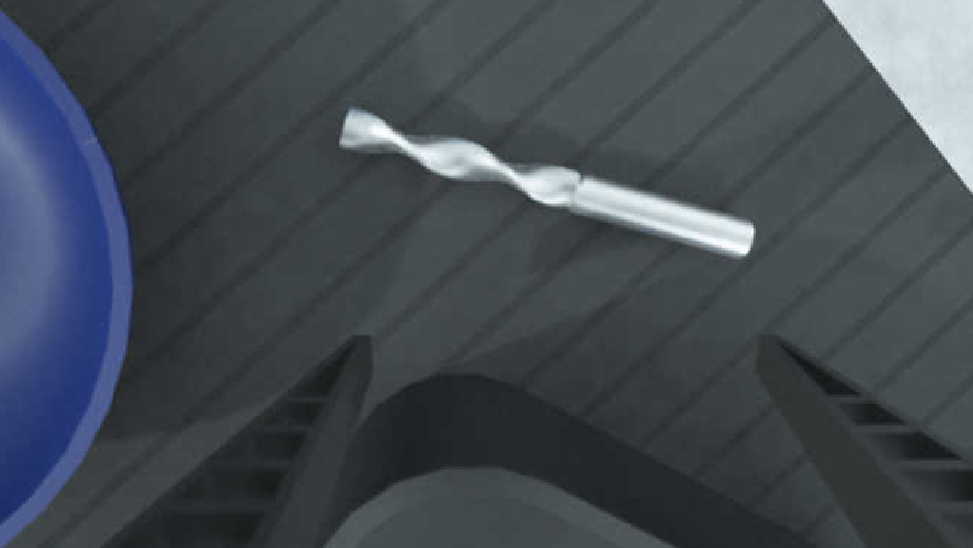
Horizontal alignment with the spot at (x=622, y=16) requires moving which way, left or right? Right.
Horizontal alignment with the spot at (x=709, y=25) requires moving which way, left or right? Right.
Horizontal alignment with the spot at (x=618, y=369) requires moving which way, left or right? Right.
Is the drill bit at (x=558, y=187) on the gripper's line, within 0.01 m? Nope.
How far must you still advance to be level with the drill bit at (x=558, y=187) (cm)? 2.4 cm.
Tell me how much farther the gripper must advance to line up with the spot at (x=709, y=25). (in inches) 1.6 in.
